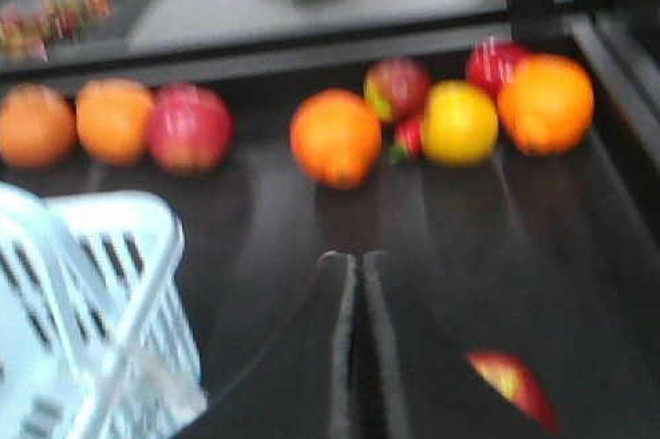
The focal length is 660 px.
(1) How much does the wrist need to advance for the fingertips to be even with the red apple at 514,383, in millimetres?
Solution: 190 mm ahead.
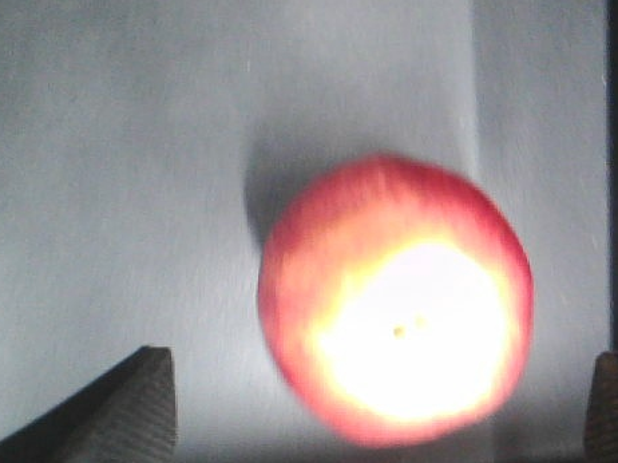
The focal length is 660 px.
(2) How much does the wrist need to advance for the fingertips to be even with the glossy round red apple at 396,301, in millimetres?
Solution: 41 mm ahead.
